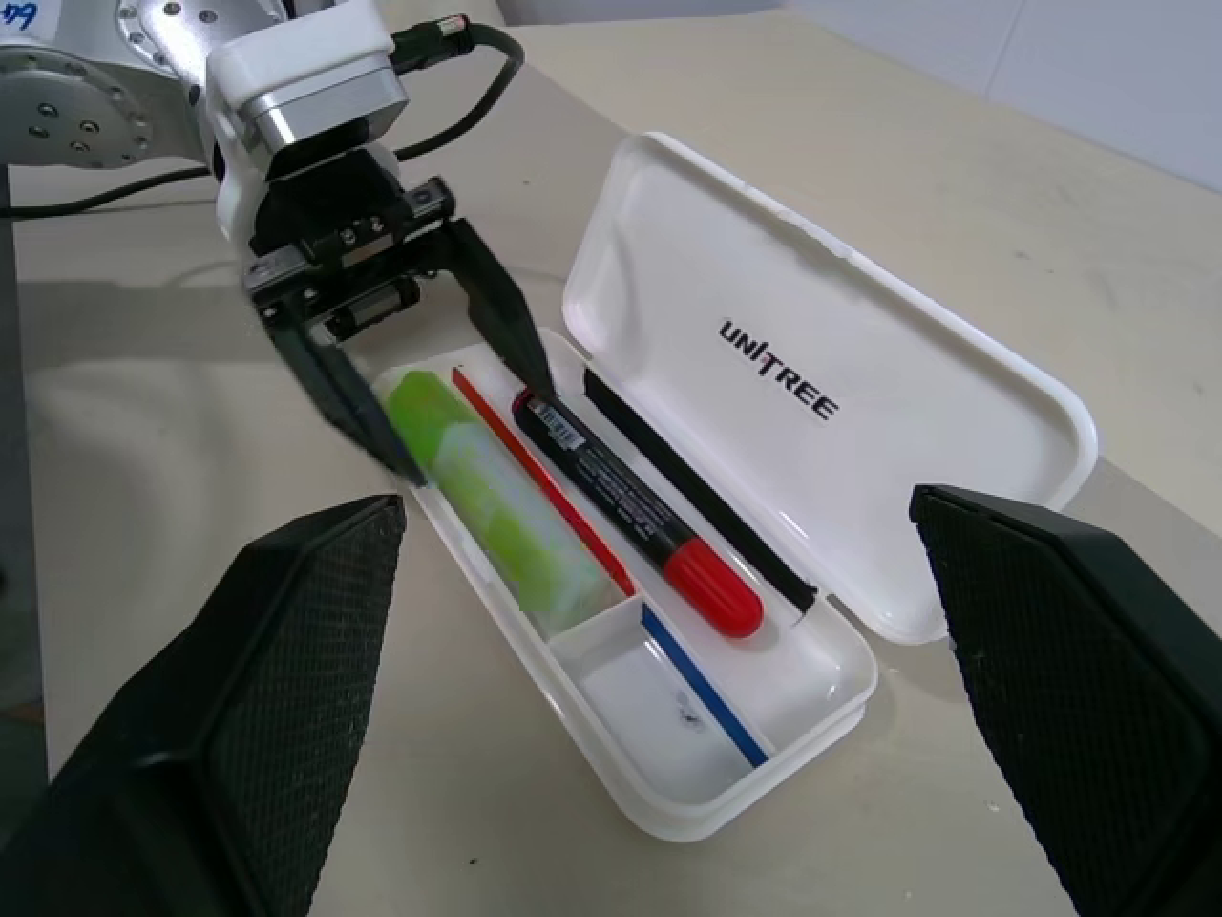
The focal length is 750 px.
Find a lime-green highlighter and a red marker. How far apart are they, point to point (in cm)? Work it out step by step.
Lime-green highlighter: pixel (541, 558), depth ≈ 22.9 cm
Red marker: pixel (701, 577), depth ≈ 23.0 cm
Gap in the image plane ≈ 4.9 cm
Depth gap = 23.0 - 22.9 = 0.1 cm
Straight-line distance = √(gap in the image plane² + depth gap²) = √(4.9² + 0.1²) = 4.9 cm
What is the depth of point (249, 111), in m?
0.176
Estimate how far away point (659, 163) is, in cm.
27.1
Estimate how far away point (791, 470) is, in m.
0.244
